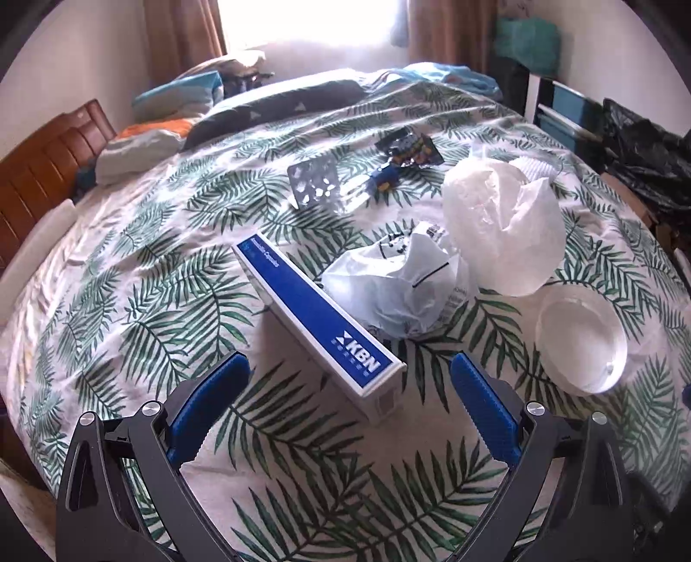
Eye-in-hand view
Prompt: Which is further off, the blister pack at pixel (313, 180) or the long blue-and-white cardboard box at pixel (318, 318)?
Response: blister pack

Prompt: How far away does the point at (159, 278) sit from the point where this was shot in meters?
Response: 0.258

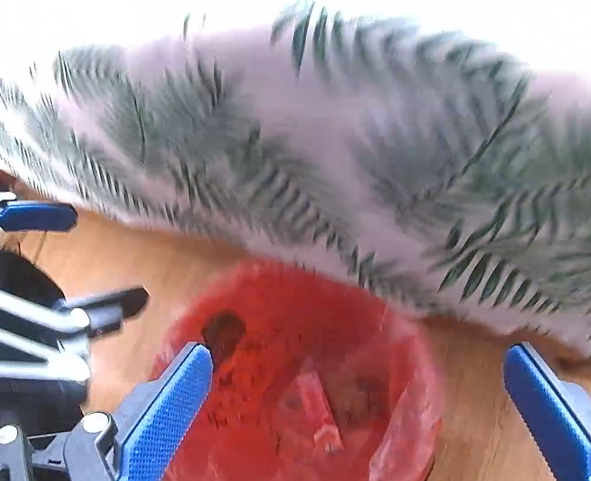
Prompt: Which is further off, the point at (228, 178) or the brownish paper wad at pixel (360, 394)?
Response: brownish paper wad at pixel (360, 394)

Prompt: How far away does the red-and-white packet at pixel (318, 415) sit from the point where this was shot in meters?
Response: 0.477

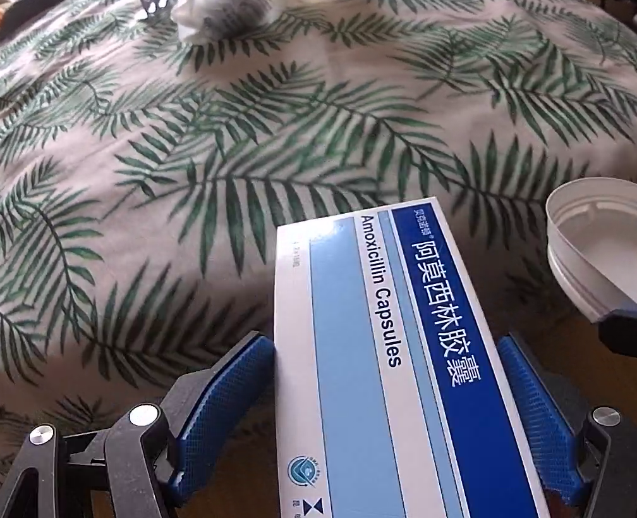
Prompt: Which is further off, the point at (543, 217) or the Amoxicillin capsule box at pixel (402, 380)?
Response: point at (543, 217)

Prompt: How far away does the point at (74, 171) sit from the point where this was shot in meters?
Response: 0.237

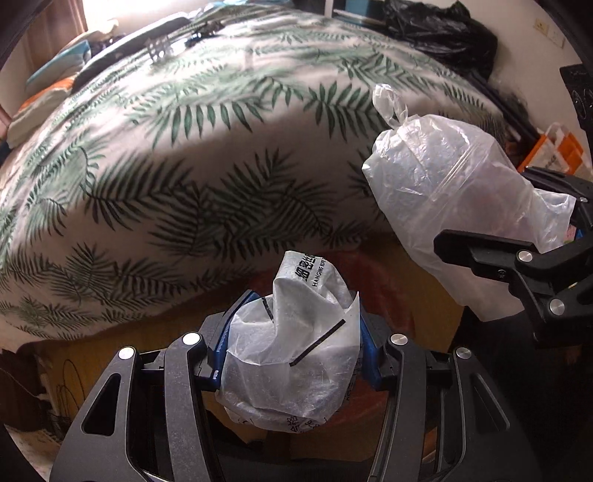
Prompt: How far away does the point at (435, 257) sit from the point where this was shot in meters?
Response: 0.099

